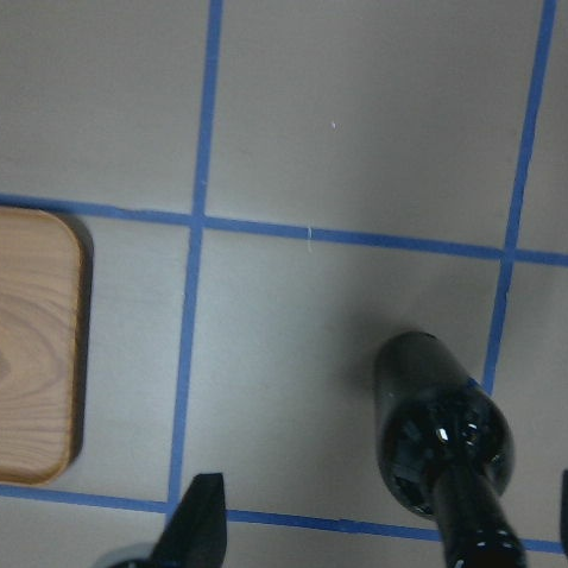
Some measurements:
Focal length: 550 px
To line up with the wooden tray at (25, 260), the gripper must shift left.
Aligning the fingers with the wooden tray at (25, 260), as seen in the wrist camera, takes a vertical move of 4.9 centimeters up.
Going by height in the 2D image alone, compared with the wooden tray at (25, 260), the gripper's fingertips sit lower.
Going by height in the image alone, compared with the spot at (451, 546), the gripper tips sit higher.
